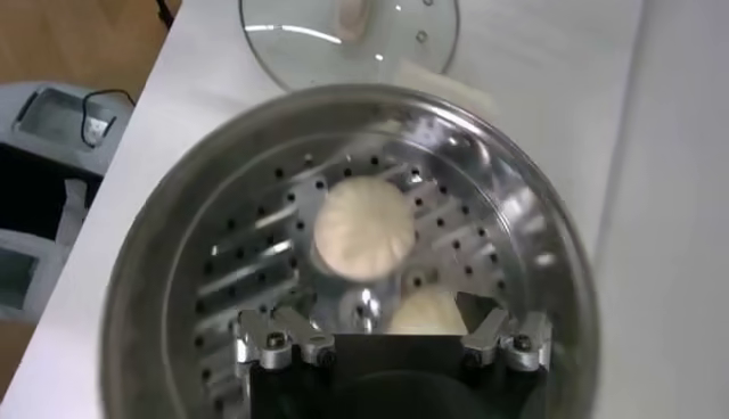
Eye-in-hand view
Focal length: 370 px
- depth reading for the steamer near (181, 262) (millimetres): 272
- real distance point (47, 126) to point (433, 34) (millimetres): 993
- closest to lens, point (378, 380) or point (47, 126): point (378, 380)
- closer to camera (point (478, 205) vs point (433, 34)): point (478, 205)
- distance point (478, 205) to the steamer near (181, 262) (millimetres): 234
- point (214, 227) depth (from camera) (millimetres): 285
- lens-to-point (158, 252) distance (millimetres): 241
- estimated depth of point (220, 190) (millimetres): 287
